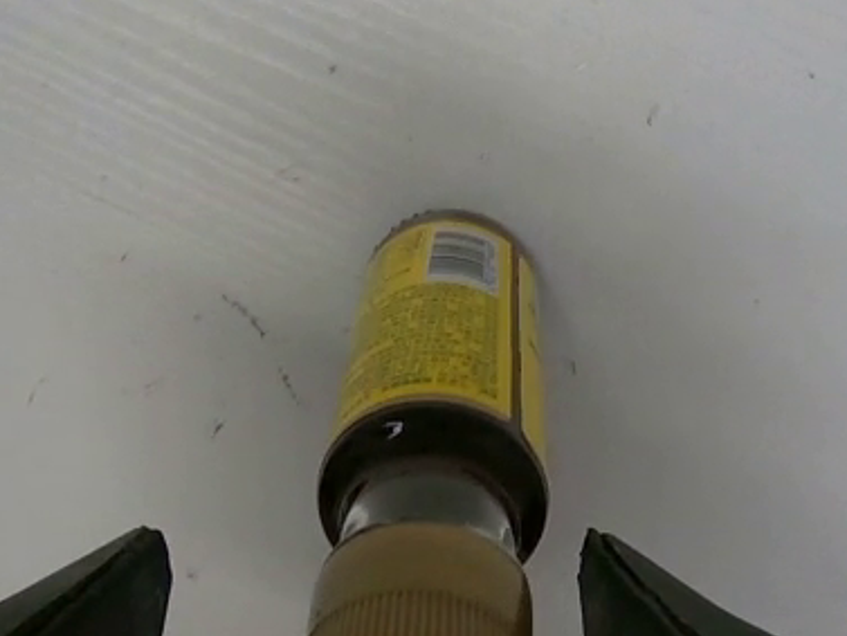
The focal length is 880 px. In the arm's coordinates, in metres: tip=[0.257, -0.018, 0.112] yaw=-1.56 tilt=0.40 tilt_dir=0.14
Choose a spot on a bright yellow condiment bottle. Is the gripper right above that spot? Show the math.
Bright yellow condiment bottle: pixel (443, 349)
Going straight down, the gripper lands at: (372, 549)
Offset right in the picture ≈ 0.011 m
Offset up in the picture ≈ 0.030 m
Picture right, in the arm's axes = (cos(yaw), sin(yaw)) = (cos(-1.56), sin(-1.56)) = (0.011, -1.000)
Picture up, in the arm's axes = (-sin(yaw), cos(yaw)) = (1.000, 0.011)
Move = offset right × picture right + offset up × picture up = 0.011 × (0.011, -1.000) + 0.030 × (1.000, 0.011) = (0.030, -0.011) m
Goal = tip + move = (0.257, -0.018) + (0.030, -0.011) = (0.287, -0.029) m
Length of the move = √(0.030² + (-0.011)²) = 0.032 m
Lined up (within 0.02 m)? 0.032 ≥ 0.02, so no
